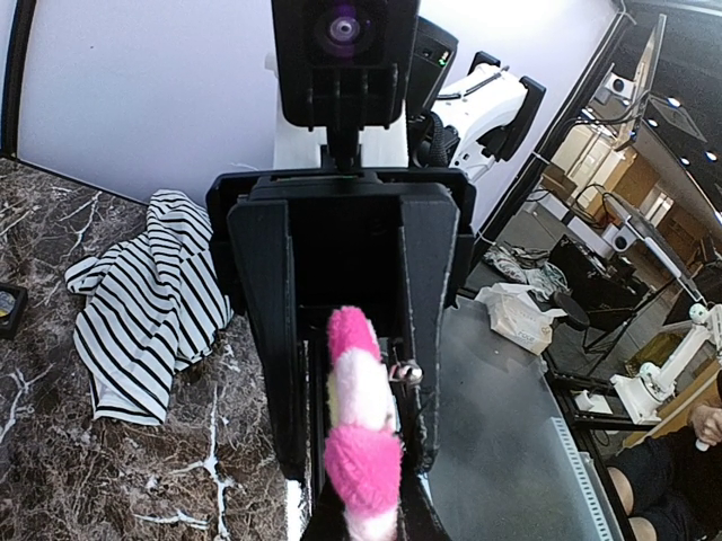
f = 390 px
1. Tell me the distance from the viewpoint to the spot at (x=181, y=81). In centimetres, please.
54.6 centimetres
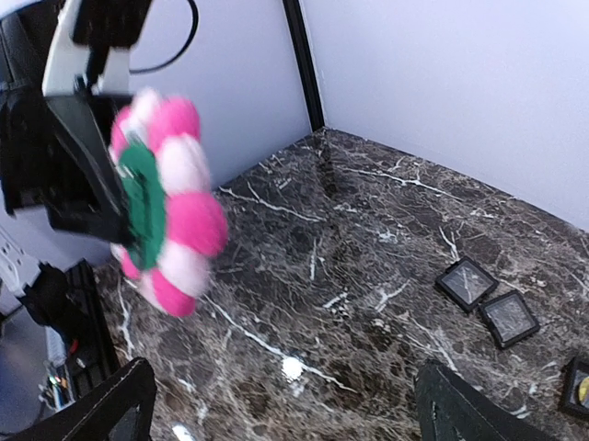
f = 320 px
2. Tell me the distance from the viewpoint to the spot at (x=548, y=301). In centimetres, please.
32.4 centimetres
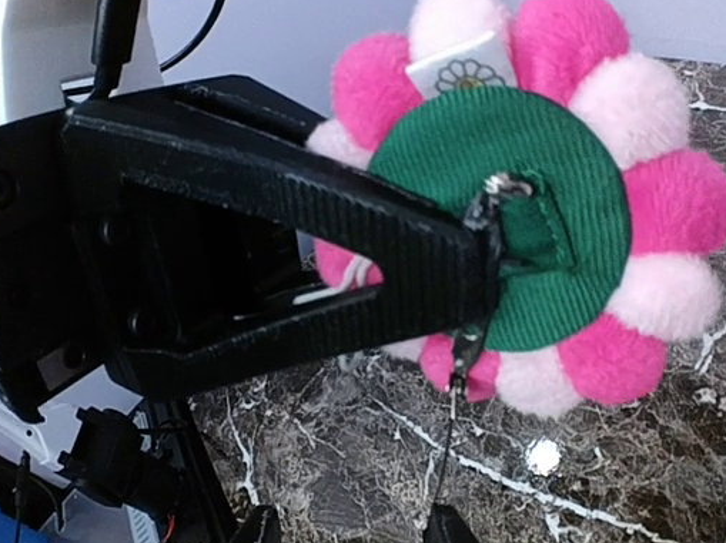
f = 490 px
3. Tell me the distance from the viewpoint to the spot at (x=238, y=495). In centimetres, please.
43.6 centimetres
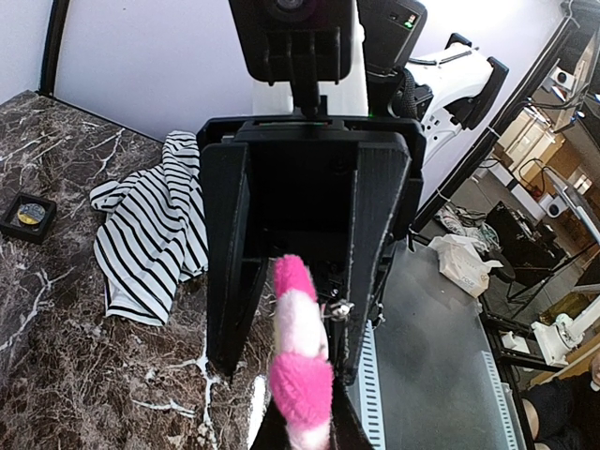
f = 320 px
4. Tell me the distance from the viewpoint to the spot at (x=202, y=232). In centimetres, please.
45.1 centimetres
